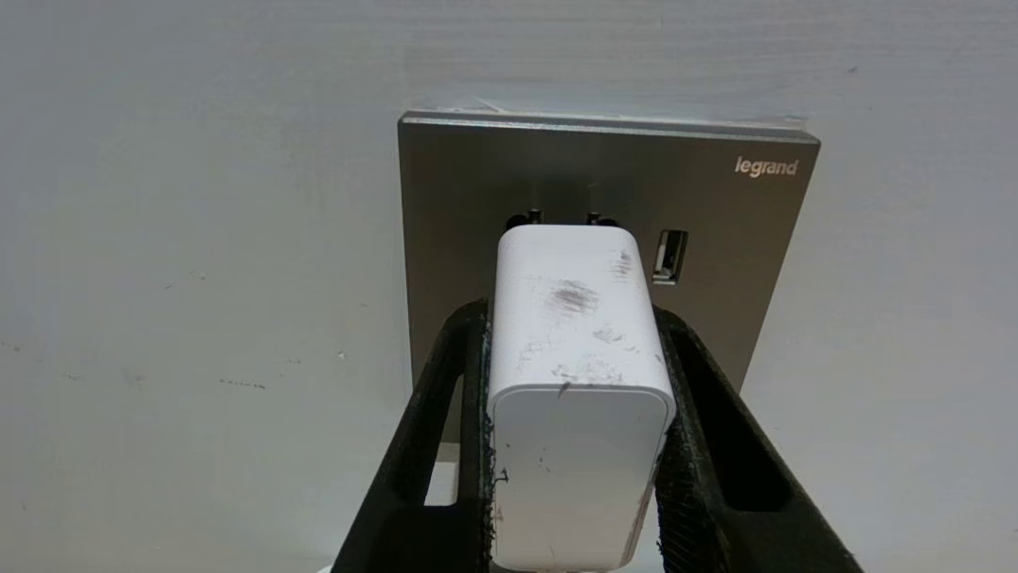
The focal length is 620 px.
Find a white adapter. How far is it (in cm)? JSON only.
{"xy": [579, 379], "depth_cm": 9.4}
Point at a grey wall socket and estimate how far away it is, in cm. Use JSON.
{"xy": [607, 180], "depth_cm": 12.6}
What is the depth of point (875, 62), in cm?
11.9
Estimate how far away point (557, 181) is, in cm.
12.7
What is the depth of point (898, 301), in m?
0.15
